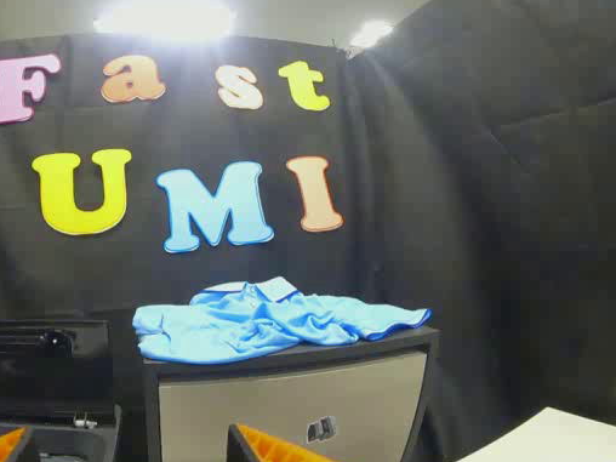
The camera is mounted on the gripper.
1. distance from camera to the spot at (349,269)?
141.6 cm.
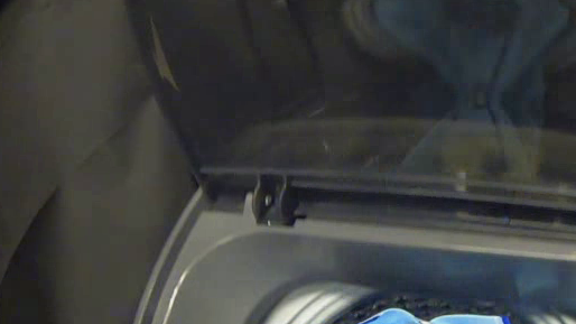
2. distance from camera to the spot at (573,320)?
16.7 cm.
